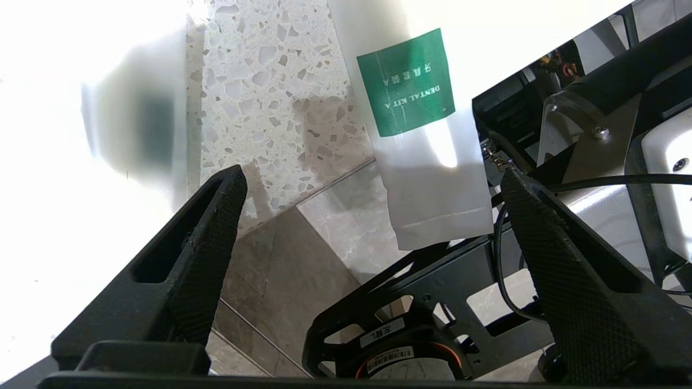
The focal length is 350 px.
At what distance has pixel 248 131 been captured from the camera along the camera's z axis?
0.426 ft

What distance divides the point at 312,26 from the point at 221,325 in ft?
1.836

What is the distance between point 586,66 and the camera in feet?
2.610

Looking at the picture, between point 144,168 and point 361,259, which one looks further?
point 361,259

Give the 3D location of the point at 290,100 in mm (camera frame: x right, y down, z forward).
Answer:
(-20, -35, 126)

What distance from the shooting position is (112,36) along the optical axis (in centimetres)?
10.6

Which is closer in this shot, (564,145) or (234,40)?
(234,40)

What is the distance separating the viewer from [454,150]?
0.417 ft

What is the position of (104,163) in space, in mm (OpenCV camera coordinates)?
(-87, -13, 127)

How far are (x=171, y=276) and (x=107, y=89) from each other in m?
0.075

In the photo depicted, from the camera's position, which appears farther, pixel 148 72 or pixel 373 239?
pixel 373 239

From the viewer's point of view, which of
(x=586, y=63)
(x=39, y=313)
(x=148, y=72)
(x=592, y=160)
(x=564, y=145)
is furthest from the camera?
(x=586, y=63)

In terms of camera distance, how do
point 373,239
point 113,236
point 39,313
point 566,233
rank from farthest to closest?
point 373,239
point 39,313
point 113,236
point 566,233

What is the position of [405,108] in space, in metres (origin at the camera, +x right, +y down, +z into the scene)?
(0.020, -0.030, 0.116)

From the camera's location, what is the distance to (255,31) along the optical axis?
114 millimetres

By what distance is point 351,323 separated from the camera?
0.286 metres

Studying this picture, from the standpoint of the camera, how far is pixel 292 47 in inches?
4.63

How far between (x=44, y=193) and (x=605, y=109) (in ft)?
1.233

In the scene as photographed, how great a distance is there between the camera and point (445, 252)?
265 mm

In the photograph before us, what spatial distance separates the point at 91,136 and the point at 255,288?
641 mm

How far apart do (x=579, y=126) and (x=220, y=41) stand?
32.3 cm

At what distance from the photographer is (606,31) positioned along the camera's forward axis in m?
0.761

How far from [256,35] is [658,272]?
13.86 inches
